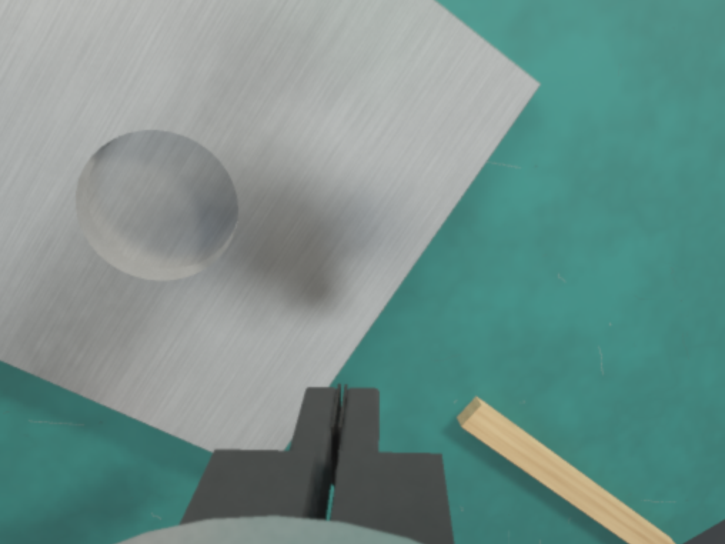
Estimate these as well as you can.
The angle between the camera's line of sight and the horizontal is 68 deg.
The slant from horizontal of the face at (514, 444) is 0 deg.
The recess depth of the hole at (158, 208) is 0.4 inches.
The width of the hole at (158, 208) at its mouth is 1.5 inches.
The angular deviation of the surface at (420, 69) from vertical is 90 deg.
